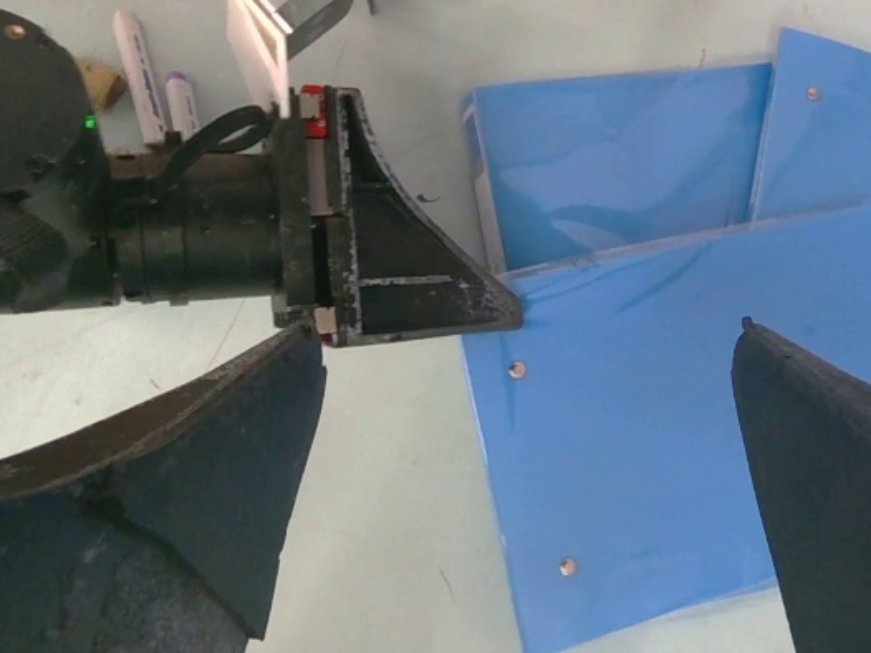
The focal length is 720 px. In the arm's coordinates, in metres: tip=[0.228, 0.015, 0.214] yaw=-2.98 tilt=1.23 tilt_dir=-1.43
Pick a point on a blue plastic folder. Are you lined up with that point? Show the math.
Blue plastic folder: at (608, 416)
Going straight down, the gripper lands at: (507, 426)
Gap right in the image ≈ 0.045 m
Gap up in the image ≈ 0.005 m
Image right, in the arm's axes = (cos(yaw), sin(yaw)) = (cos(-2.98), sin(-2.98)) = (-0.987, -0.161)
Image up, in the arm's axes = (-sin(yaw), cos(yaw)) = (0.161, -0.987)
Move = gap right × image right + gap up × image up = 0.045 × (-0.987, -0.161) + 0.005 × (0.161, -0.987) = (-0.044, -0.012) m
New position = tip + move = (0.228, 0.015) + (-0.044, -0.012) = (0.184, 0.003) m
Length of the move = √((-0.044)² + (-0.012)²) = 0.046 m
Lined up (within 0.02 m)? 0.046 ≥ 0.02, so no
